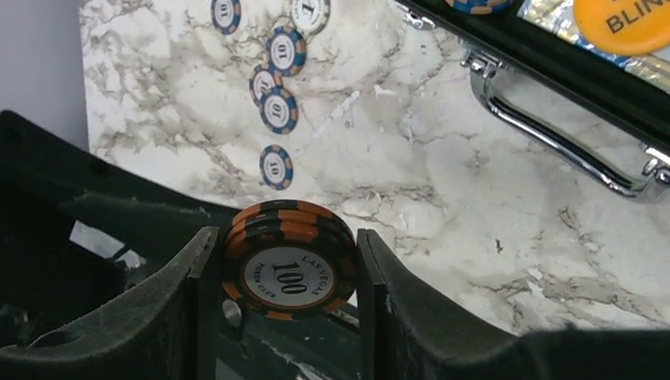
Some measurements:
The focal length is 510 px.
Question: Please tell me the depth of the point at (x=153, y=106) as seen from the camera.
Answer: roughly 563 millimeters

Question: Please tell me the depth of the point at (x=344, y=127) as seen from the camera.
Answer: roughly 386 millimeters

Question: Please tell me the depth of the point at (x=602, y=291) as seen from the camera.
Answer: roughly 291 millimeters

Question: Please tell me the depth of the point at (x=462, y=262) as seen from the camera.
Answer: roughly 345 millimeters

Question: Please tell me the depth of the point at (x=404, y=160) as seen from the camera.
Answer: roughly 357 millimeters

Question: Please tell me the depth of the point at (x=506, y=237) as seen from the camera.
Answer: roughly 321 millimeters

